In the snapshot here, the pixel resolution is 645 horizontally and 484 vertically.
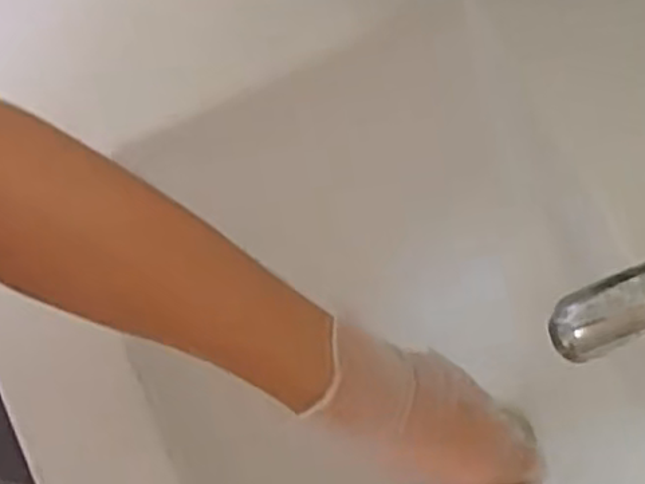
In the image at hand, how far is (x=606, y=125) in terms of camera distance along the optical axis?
19.45 inches

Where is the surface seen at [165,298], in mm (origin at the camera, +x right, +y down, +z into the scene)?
(-61, 24, 350)

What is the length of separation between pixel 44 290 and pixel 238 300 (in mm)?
73

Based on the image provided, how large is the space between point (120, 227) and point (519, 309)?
280 millimetres

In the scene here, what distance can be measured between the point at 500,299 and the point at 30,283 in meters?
0.29

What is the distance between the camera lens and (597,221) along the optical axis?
1.642 ft

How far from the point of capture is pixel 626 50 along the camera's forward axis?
49.9 centimetres

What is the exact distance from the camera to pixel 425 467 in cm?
40.0

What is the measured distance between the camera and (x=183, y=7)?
0.60 metres

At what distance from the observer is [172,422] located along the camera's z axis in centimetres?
51.9

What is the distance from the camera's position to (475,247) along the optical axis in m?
0.53

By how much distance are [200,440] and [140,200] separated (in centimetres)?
22.1

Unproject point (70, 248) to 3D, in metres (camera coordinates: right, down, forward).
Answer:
(-0.090, 0.005, 0.331)

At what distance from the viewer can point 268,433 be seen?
0.51 metres

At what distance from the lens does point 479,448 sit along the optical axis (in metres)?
0.40

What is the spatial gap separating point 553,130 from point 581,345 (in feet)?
0.63

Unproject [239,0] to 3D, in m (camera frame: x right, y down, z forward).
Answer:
(-0.050, -0.157, 0.601)
